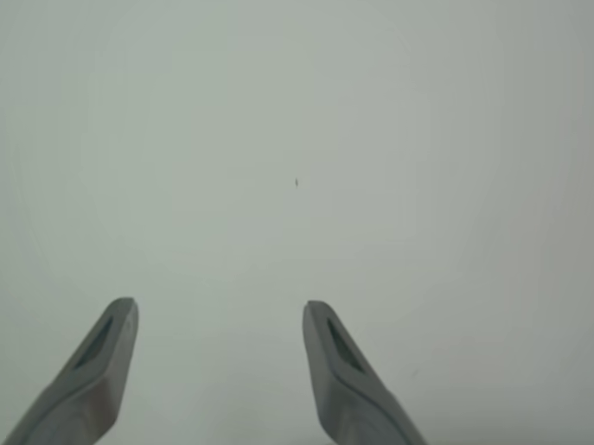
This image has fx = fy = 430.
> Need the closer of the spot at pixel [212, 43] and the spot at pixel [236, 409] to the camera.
Should be the spot at pixel [212, 43].
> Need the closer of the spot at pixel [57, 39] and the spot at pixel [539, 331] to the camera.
Should be the spot at pixel [57, 39].
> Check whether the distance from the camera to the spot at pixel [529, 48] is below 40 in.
yes
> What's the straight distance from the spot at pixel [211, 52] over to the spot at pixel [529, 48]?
They're about 13.0 in apart.
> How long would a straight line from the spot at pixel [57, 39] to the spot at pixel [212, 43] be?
Straight line: 7.3 in.
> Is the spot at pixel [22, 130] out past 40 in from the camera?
no
